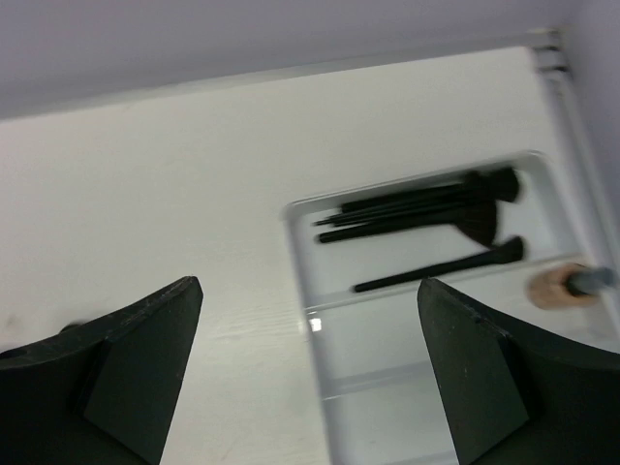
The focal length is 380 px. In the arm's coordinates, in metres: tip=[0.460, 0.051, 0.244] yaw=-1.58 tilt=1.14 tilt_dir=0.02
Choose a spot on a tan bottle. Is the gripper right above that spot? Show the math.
Tan bottle: pixel (572, 285)
Where the gripper would land: (328, 318)
Error right in the picture: about 0.199 m
Error up in the picture: about 0.021 m
Picture right, in the arm's axes = (cos(yaw), sin(yaw)) = (cos(-1.58), sin(-1.58)) = (-0.009, -1.000)
Picture up, in the arm's axes = (-sin(yaw), cos(yaw)) = (1.000, -0.009)
Move = error right * picture right + error up * picture up = 0.199 * (-0.009, -1.000) + 0.021 * (1.000, -0.009) = (0.019, -0.199) m
Target = tip + move = (0.460, 0.051) + (0.019, -0.199) = (0.479, -0.148) m
Distance to move = sqrt(0.019^2 + (-0.199)^2) = 0.200 m
Lined up (within 0.02 m)? 0.200 >= 0.02, so no
